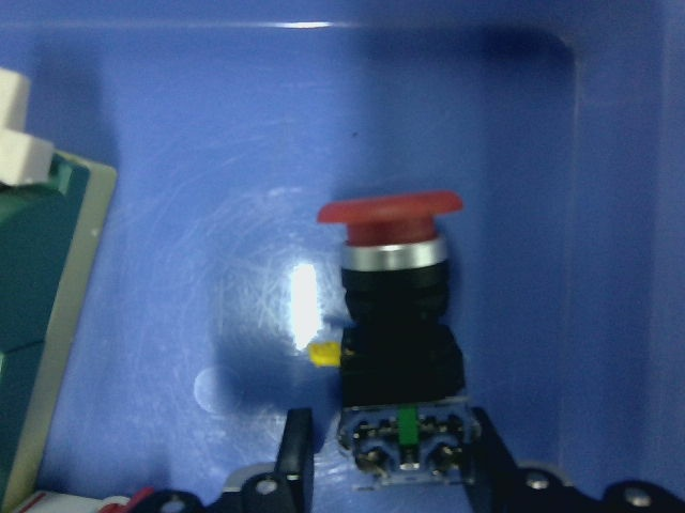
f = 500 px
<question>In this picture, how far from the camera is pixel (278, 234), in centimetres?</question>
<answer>15.6 centimetres.</answer>
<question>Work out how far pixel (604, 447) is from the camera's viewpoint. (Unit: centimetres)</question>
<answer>15.6 centimetres.</answer>
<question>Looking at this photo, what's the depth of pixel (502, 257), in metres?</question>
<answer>0.153 metres.</answer>
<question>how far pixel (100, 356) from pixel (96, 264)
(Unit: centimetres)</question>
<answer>3.0 centimetres.</answer>
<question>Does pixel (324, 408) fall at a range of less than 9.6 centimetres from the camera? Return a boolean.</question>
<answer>False</answer>
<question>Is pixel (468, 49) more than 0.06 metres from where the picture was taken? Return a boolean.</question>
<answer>True</answer>
